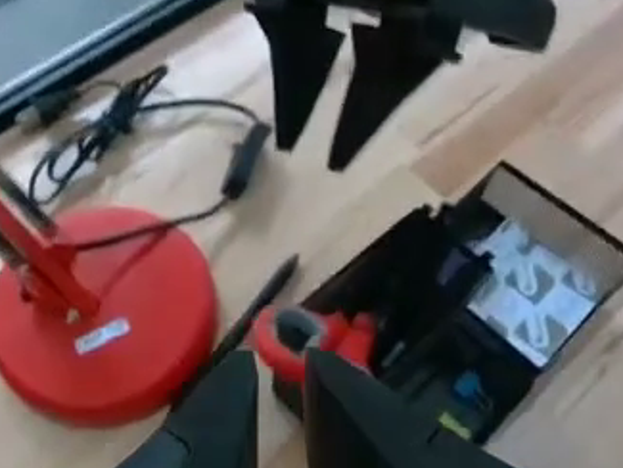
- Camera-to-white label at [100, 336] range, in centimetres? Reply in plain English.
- The estimated depth of the white label at [100, 336] from the camera is 36.3 cm.
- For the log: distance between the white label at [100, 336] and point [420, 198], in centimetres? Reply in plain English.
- Going straight from the white label at [100, 336] to point [420, 198] covers 24.7 cm.
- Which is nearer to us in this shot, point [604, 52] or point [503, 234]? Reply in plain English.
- Between point [604, 52] and point [503, 234], the one more in the foreground is point [503, 234].
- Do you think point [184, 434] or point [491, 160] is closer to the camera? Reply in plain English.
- Weighing point [184, 434] against point [491, 160] for camera distance, the nearer is point [184, 434].
